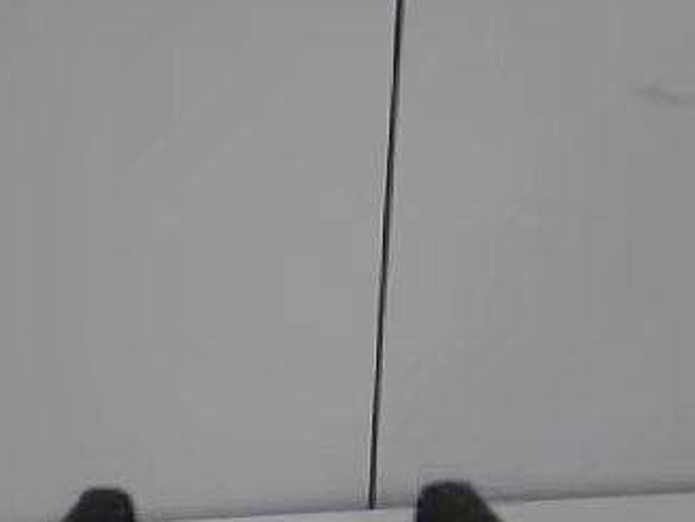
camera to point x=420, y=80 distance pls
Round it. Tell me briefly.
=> Estimated at 48 centimetres.
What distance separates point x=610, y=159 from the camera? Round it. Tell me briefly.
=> About 52 centimetres from the camera.
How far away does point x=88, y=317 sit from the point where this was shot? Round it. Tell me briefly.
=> 51 centimetres or so.
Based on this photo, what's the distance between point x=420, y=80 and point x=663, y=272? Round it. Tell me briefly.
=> I get 17 centimetres.
